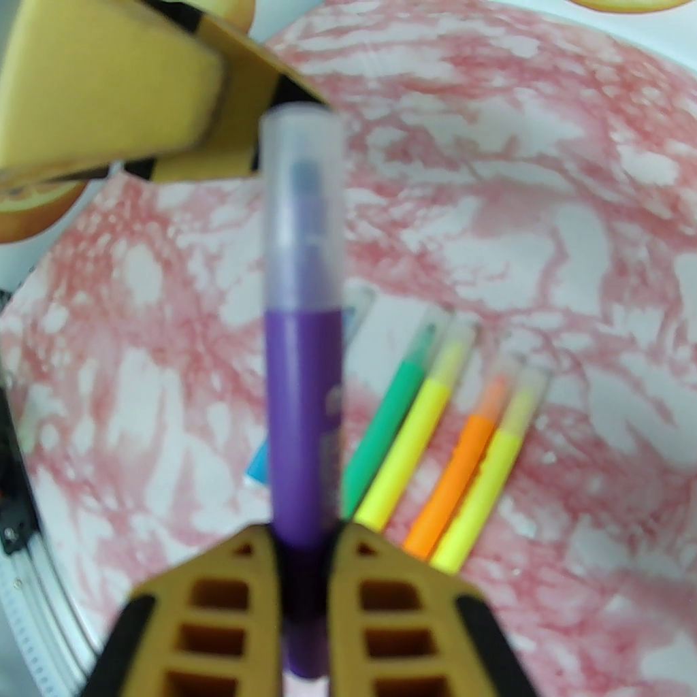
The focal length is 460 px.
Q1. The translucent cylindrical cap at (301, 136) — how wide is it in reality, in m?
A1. 0.013 meters

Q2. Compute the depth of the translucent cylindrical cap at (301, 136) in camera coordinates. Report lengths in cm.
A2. 7.2 centimeters

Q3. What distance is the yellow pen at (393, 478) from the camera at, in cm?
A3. 21.6 centimeters

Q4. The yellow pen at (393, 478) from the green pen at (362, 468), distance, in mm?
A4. 17 millimeters

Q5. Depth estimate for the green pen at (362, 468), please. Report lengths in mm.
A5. 224 millimeters

